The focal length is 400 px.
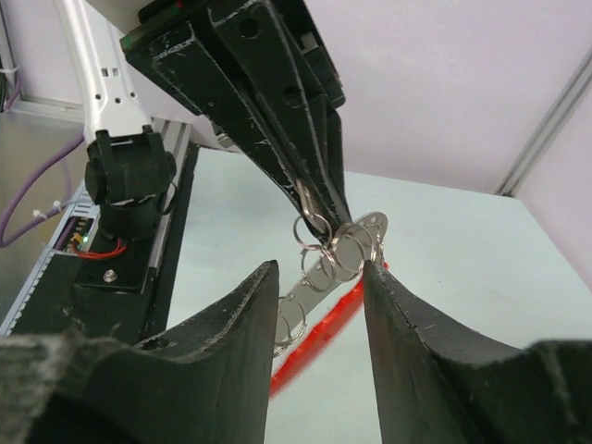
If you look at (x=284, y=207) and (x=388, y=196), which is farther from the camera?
(x=388, y=196)

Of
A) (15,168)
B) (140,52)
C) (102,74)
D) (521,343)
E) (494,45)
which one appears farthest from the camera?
(494,45)

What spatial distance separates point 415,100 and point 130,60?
697 millimetres

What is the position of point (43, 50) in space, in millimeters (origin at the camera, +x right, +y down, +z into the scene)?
(-408, -279, 670)

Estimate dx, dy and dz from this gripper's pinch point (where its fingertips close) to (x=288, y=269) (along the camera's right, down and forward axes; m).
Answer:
(-0.019, 0.048, 0.402)

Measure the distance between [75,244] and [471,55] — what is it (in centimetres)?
71.0

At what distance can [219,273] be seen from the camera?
1.713 feet

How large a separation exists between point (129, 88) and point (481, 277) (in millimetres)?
567

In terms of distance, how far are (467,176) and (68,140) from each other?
792 millimetres

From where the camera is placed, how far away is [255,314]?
9.7 centimetres

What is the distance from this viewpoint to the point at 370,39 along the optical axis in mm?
686

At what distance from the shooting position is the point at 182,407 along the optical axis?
55 millimetres

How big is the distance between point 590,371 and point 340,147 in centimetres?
20.1

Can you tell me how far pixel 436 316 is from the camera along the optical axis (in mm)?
91

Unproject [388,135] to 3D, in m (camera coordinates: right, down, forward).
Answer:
(0.191, -0.179, 0.813)

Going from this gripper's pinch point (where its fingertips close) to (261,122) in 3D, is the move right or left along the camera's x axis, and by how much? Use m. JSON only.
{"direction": "left", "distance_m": 0.024}

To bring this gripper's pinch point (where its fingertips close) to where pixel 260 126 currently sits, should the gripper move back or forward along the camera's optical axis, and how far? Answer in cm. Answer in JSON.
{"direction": "forward", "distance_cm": 2.6}

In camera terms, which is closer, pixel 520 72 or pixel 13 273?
pixel 13 273

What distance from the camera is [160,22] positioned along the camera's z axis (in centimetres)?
15.2

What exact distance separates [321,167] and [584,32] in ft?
2.597

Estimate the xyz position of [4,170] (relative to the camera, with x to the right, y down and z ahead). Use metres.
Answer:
(-0.403, -0.071, 0.575)

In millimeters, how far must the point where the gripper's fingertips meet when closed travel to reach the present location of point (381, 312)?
46

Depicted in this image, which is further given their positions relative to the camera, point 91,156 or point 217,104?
point 91,156

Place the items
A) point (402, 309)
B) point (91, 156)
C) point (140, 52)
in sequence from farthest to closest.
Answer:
point (91, 156), point (140, 52), point (402, 309)

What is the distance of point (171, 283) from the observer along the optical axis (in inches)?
19.48

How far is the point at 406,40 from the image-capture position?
2.262 feet

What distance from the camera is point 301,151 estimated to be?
0.179m
